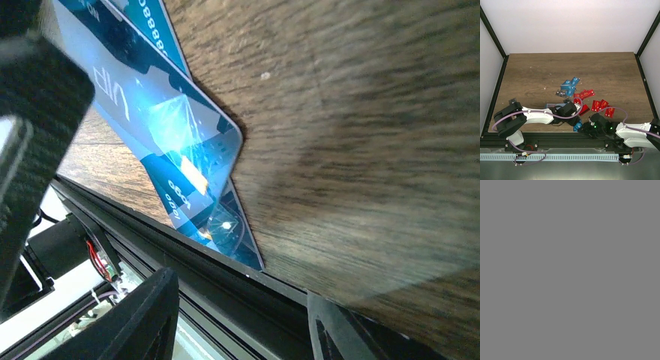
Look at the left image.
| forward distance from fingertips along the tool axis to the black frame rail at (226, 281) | 43 mm |
